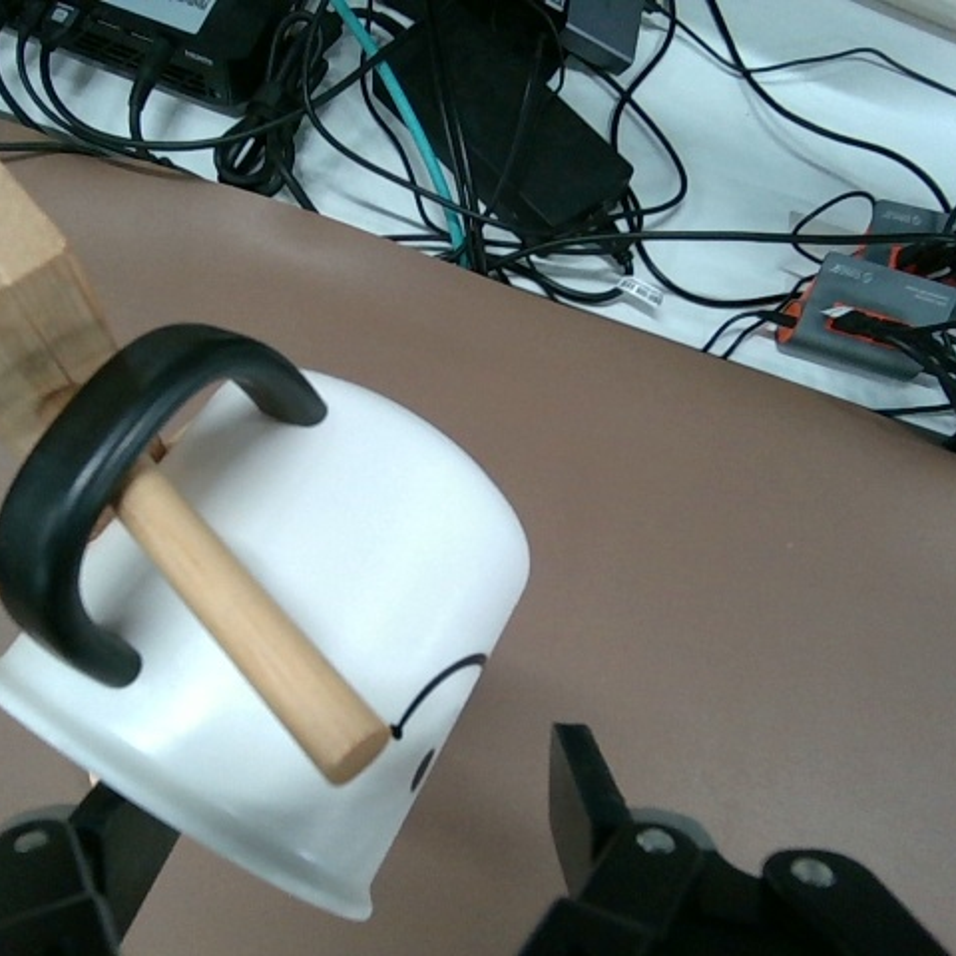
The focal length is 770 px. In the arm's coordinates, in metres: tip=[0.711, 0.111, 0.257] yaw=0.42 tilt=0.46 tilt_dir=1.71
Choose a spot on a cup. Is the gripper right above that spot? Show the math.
Cup: pixel (349, 580)
Where the gripper would land: (366, 778)
Offset right in the image: about -0.005 m
Offset up in the image: about 0.032 m
Image right, in the arm's axes = (cos(yaw), sin(yaw)) = (cos(0.42), sin(0.42)) = (0.913, 0.408)
Image up, in the arm's axes = (-sin(yaw), cos(yaw)) = (-0.408, 0.913)
Move = offset right * image right + offset up * image up = -0.005 * (0.913, 0.408) + 0.032 * (-0.408, 0.913) = (-0.018, 0.027) m
Goal = tip + move = (0.711, 0.111) + (-0.018, 0.027) = (0.693, 0.138) m
Length of the move = sqrt((-0.018)^2 + 0.027^2) = 0.032 m
Lined up (within 0.02 m)? 0.032 >= 0.02, so no
